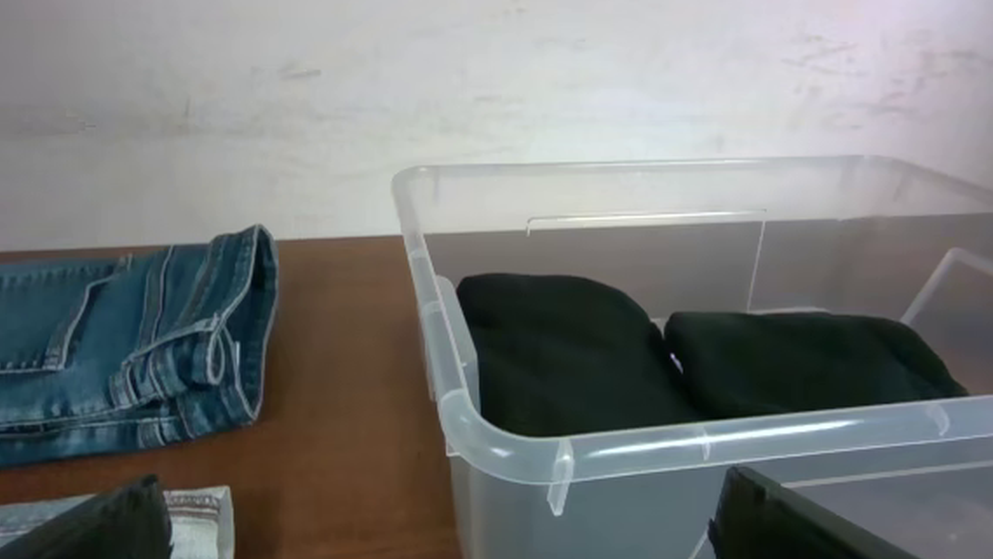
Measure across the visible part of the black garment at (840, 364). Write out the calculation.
Physical size ≈ 16.4 cm
Opposite edges: (682, 364), (943, 364)
Size in pixels = 943 - 682 = 261 px
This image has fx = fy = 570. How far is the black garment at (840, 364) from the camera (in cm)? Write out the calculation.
Depth = focal length * physical size / size in pixels = 570 * 16.4 / 261 = 35.8 cm
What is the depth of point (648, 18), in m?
0.57
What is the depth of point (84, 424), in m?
0.33
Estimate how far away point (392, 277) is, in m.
0.55
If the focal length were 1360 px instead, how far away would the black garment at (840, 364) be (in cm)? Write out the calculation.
Depth = focal length * physical size / size in pixels = 1360 * 16.4 / 261 = 85.5 cm
